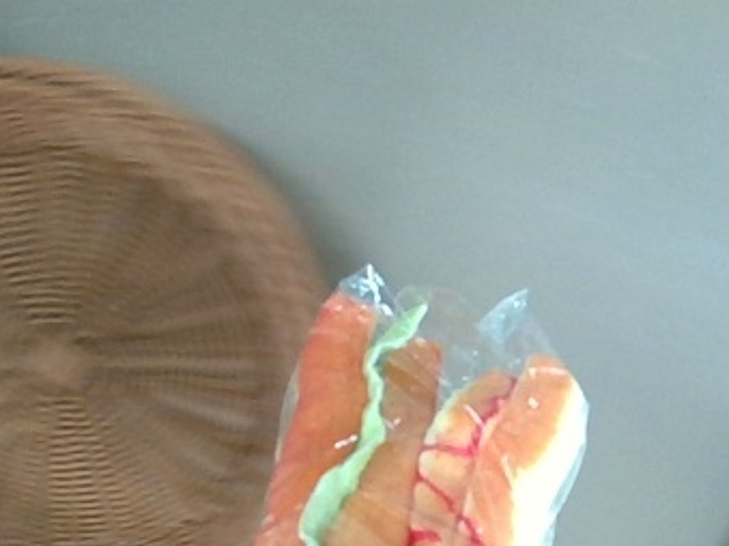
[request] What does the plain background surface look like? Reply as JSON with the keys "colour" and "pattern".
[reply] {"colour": "grey", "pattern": "plain"}
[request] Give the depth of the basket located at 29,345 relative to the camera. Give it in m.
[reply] 0.455
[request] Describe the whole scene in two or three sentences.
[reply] A round brown woven basket, seen from above and slightly blurred, sits at the left on a plain grey surface. At the bottom, a clear plastic wrapper holds what looks like a hot dog or filled roll, with an orange-brown bun, a wavy green strip and red squiggly lines.
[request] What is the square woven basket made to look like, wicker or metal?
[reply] Wicker, but the basket is round, not square.
